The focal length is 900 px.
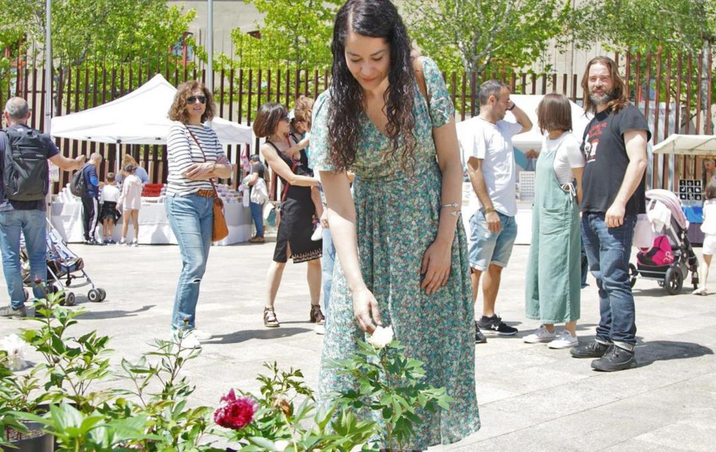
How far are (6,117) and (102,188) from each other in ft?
33.9

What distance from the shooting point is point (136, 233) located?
1712cm

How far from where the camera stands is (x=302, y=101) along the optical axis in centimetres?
744

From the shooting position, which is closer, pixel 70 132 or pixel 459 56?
pixel 70 132

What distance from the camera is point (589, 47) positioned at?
29.8 m

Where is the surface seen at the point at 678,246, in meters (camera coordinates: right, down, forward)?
(3.72, 0.24, 10.44)

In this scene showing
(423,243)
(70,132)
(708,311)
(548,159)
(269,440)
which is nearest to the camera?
(269,440)

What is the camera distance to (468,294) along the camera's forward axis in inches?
130

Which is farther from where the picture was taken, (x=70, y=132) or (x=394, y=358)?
(x=70, y=132)

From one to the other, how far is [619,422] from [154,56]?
28.5 m

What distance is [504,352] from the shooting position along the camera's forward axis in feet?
21.4

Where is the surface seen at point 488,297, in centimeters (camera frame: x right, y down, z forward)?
(105, 58, 726)

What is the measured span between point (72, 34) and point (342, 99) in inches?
1103

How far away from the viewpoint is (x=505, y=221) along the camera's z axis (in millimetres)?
7079

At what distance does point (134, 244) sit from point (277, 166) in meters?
10.5

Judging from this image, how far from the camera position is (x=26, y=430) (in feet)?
8.71

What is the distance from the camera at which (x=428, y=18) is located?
27989 millimetres

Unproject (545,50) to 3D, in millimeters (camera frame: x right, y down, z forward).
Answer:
(6014, -5635, 28862)

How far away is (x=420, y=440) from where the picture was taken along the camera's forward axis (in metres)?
3.21

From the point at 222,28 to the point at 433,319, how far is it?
122 ft

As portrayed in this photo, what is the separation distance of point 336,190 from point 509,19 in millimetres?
25122

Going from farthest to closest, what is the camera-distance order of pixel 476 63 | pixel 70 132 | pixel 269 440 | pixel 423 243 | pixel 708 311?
pixel 476 63 → pixel 70 132 → pixel 708 311 → pixel 423 243 → pixel 269 440

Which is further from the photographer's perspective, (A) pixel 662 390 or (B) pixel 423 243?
(A) pixel 662 390
